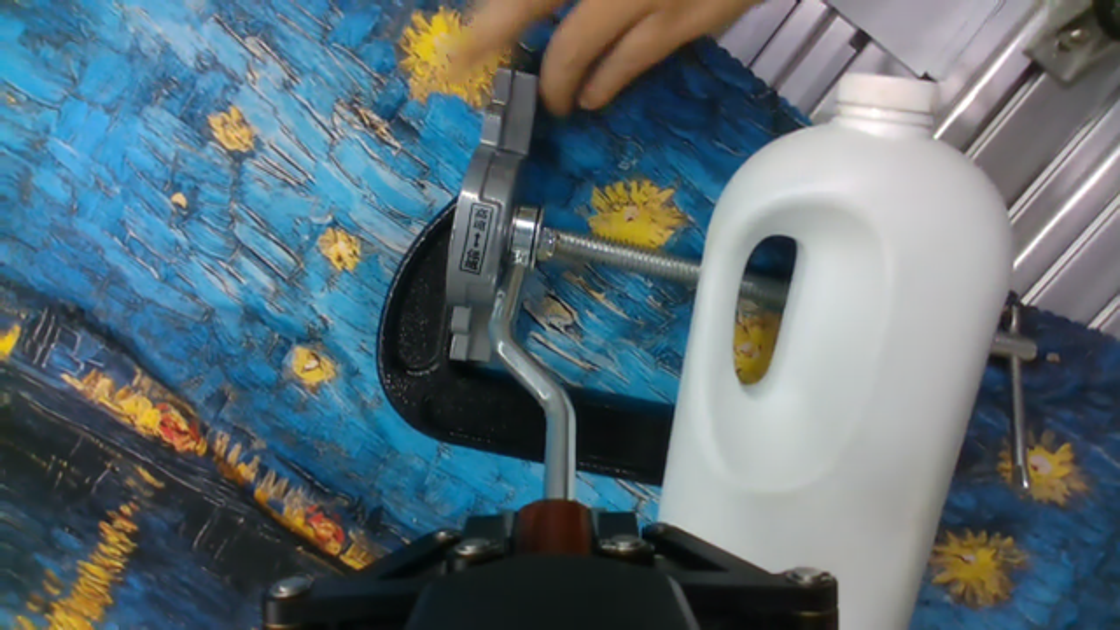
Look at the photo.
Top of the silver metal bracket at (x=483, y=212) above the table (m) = 0.086
